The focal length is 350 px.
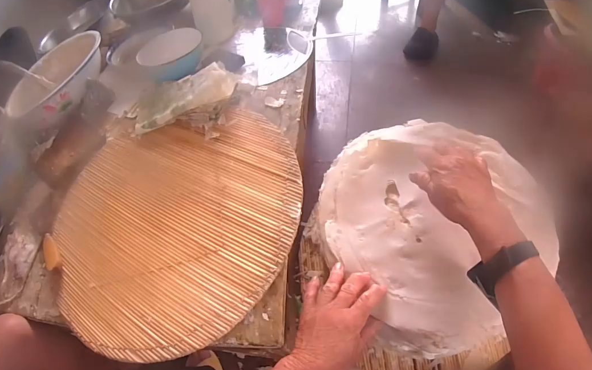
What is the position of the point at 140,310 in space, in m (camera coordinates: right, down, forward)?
(-0.206, 0.146, 0.393)

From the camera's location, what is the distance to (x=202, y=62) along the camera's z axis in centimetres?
67.5

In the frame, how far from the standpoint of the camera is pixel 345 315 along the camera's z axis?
0.371 metres

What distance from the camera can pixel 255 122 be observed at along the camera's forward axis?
55.5 cm

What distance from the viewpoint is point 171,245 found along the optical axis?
0.448 m

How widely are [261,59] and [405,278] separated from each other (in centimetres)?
50.3

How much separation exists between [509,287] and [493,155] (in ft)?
0.942

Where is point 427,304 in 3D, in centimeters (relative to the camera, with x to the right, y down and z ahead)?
(16.5, 15.1, 40.4)

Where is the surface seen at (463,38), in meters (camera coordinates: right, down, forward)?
(0.775, -0.768, 1.488)

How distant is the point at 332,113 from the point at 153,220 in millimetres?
882

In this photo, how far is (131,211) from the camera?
0.488 meters

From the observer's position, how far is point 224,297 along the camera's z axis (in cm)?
39.5

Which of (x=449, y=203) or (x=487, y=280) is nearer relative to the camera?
(x=487, y=280)

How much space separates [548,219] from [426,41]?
119.0 centimetres

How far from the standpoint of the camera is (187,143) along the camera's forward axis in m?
0.555

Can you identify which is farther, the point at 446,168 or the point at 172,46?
the point at 172,46

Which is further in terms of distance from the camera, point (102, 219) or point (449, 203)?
point (102, 219)

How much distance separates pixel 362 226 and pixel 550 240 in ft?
0.961

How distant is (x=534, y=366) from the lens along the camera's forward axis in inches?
8.66

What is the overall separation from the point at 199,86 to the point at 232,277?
32.3cm

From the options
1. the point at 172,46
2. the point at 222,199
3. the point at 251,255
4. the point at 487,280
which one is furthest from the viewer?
the point at 172,46

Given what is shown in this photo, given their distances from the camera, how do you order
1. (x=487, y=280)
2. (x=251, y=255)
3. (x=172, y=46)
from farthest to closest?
(x=172, y=46) > (x=251, y=255) > (x=487, y=280)

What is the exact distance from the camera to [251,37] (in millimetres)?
737
